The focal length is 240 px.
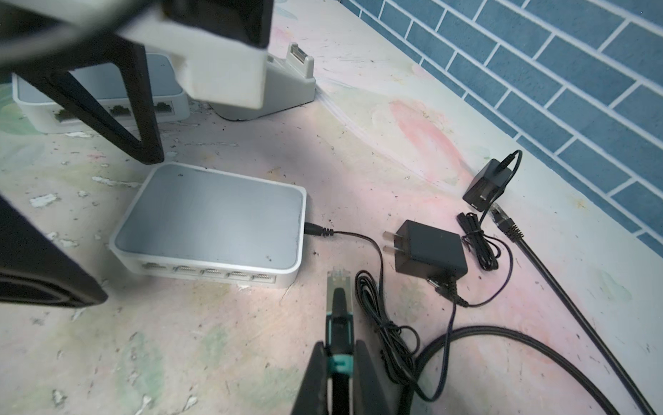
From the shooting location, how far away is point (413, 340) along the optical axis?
16.4cm

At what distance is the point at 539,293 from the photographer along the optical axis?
0.730 feet

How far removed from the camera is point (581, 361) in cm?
19.0

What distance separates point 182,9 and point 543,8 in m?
0.524

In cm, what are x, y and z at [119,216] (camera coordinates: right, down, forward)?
(-14.1, 0.6, 16.3)

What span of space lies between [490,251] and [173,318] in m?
0.250

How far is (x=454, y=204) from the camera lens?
0.267 metres

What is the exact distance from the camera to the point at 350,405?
78mm

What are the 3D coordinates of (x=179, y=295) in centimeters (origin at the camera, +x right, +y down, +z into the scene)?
(-9.1, 5.0, 14.5)

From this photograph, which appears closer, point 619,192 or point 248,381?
point 248,381

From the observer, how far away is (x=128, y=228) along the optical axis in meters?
0.139

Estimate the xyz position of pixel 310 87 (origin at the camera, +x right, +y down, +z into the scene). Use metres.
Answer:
(-0.024, -0.133, 0.293)

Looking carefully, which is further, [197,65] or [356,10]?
[356,10]

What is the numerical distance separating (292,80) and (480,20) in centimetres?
39.6

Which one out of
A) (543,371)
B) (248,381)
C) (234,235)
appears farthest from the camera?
(543,371)

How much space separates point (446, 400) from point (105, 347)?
0.640 feet

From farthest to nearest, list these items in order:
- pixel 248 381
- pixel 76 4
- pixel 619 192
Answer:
pixel 619 192 → pixel 248 381 → pixel 76 4

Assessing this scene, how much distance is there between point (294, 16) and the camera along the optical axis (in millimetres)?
471

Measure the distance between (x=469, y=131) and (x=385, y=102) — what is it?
0.480ft

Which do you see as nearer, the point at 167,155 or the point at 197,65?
the point at 197,65

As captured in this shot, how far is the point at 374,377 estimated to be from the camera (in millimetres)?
73

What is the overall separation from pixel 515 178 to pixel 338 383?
1.239 feet

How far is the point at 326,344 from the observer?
0.090 metres
